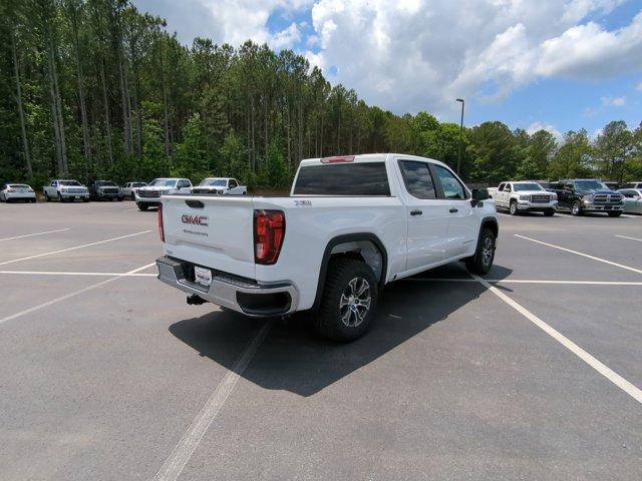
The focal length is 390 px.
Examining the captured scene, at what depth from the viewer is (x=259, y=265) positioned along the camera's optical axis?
3.26 metres

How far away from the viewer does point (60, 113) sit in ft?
118

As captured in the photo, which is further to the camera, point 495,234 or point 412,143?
point 412,143

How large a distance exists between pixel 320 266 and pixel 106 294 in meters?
3.88

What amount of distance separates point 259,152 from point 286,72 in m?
11.3

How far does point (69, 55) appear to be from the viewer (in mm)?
40250

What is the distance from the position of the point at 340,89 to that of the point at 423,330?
6125 cm

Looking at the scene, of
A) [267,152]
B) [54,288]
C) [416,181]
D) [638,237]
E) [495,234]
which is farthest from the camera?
[267,152]

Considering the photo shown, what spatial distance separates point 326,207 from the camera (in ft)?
11.8

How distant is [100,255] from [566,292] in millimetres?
9073

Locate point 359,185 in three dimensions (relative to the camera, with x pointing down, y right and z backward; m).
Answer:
(-0.69, 0.48, -4.93)

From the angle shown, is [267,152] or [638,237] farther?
[267,152]

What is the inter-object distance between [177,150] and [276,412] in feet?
160

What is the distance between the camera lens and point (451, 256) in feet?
19.4

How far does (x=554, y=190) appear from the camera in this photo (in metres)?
23.0

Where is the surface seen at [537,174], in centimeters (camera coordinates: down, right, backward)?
(-1282, 4219, -7669)

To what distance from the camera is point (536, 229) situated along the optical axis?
14250 millimetres

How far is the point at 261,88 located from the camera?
4991 centimetres

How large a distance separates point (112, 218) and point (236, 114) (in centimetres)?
4296

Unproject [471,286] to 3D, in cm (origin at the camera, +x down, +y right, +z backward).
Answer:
(74, 243, -633)

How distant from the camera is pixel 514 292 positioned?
599 centimetres

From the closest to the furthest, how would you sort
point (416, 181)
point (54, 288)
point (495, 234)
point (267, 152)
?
1. point (416, 181)
2. point (54, 288)
3. point (495, 234)
4. point (267, 152)
